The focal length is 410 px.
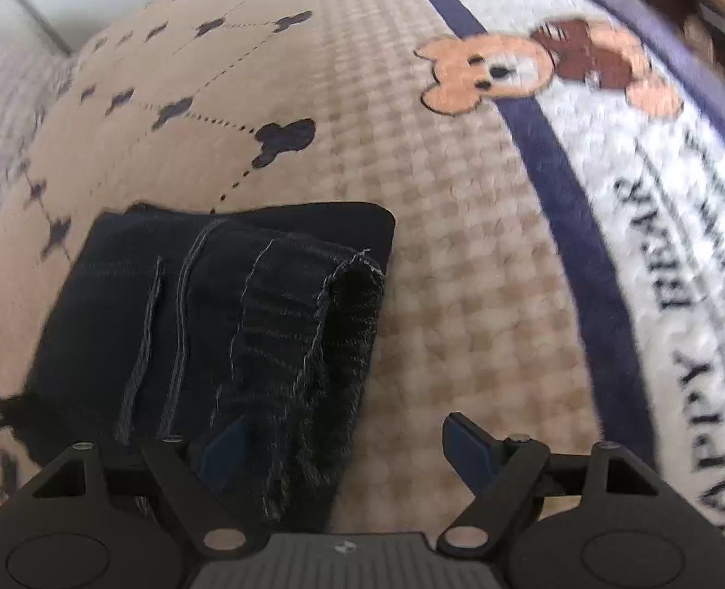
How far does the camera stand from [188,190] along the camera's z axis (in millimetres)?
336

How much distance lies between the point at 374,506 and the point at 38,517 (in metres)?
0.165

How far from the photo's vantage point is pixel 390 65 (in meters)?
0.338

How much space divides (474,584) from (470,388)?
161 mm

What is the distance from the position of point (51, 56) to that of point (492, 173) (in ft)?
3.980

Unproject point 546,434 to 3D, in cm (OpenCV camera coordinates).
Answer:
(9.0, 6.6, 17.6)

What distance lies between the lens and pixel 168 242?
0.743ft

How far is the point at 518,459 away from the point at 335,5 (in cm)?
57.2

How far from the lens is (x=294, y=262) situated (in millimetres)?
176

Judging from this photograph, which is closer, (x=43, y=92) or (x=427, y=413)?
(x=427, y=413)

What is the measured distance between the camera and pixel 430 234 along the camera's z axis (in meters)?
0.246

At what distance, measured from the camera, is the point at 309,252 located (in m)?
0.177

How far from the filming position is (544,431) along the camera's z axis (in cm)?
17.7

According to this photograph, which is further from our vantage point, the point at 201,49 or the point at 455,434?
the point at 201,49

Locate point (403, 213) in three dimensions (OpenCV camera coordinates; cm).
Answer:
(2.6, -5.2, 25.8)

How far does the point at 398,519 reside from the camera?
0.176 m

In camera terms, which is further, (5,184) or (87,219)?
(5,184)

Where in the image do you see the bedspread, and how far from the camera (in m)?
(461, 255), 0.233 m
